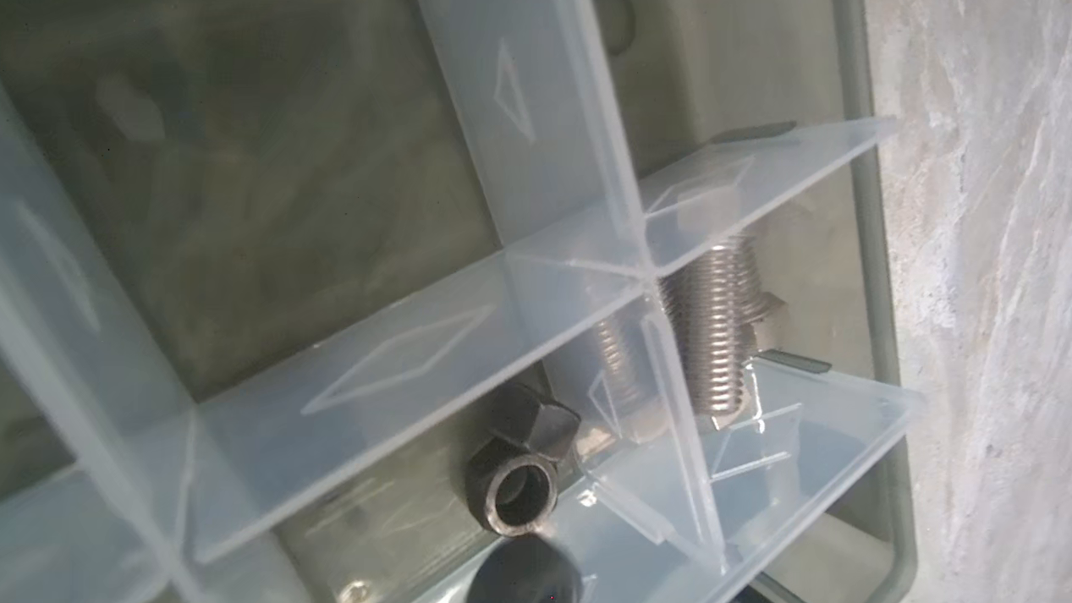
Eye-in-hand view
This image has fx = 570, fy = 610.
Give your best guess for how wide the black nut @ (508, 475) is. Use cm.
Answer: Something like 2.4 cm.
